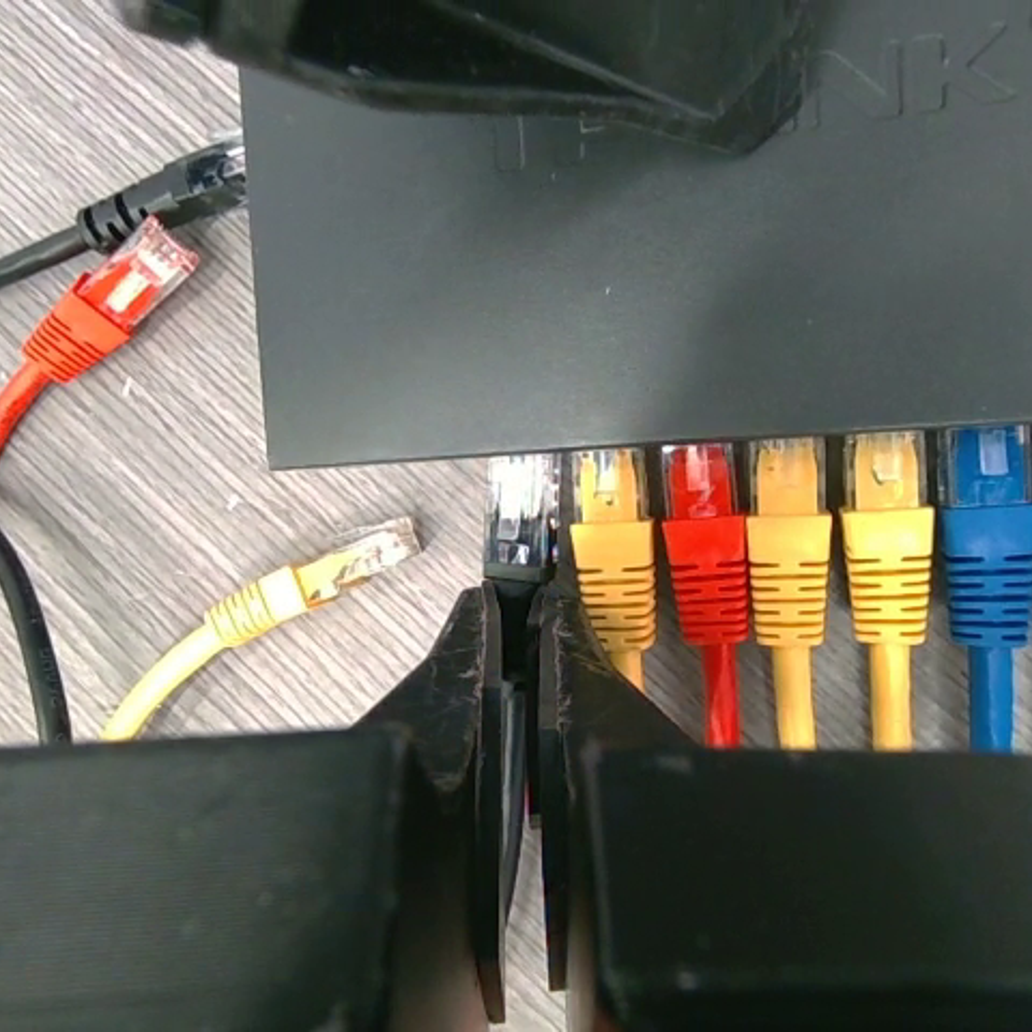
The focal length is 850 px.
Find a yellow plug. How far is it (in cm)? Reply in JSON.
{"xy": [787, 525], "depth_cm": 13.2}
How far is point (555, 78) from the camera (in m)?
0.090
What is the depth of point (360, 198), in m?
0.133
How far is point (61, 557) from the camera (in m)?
0.186
